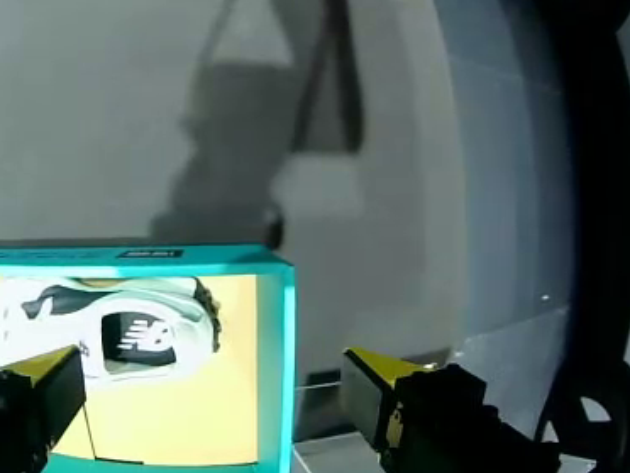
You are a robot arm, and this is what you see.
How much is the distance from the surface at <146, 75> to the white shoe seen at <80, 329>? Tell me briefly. roughly 0.276m
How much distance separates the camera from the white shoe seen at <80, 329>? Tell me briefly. Approximately 0.241m.
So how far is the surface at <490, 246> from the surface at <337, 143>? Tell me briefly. They're about 0.356m apart.
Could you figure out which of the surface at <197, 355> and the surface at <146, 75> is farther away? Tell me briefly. It would be the surface at <146, 75>.
